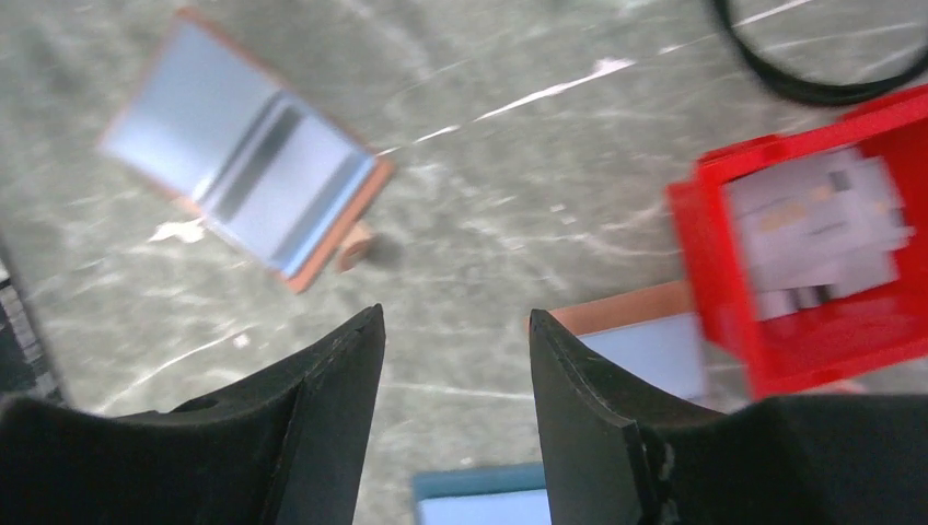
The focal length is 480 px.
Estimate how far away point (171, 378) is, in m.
0.324
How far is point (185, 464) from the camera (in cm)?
4.8
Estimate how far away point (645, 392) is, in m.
0.082
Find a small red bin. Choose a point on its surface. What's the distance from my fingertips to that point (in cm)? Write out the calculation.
Where the fingertips would meet: pixel (454, 320), depth ≈ 14.9 cm
Small red bin: pixel (816, 347), depth ≈ 24.9 cm
Ahead = object depth - fingertip depth = 24.9 - 14.9 = 10.0 cm
Right of the fingertips ≈ 18.8 cm
Down from the fingertips ≈ 2.7 cm
Total distance = √(ahead² + right² + down²) = √(10.0² + 18.8² + 2.7²) = 21.5 cm
